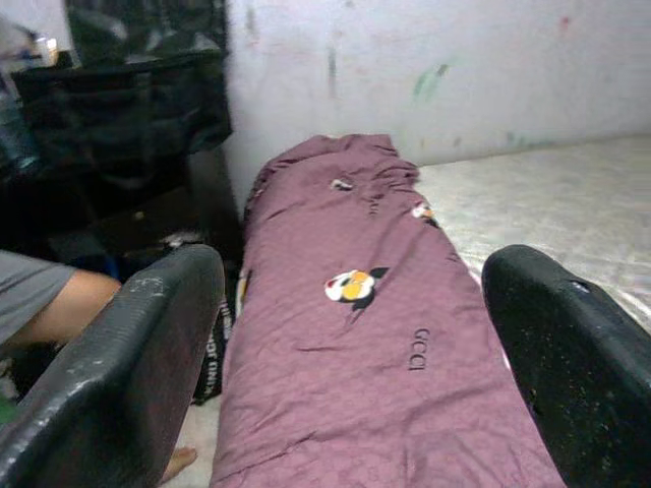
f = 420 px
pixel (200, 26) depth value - 115.8 centimetres
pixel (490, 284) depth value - 9.6 centimetres
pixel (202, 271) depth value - 8.9 centimetres
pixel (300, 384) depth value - 57.9 centimetres
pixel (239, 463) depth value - 49.2 centimetres
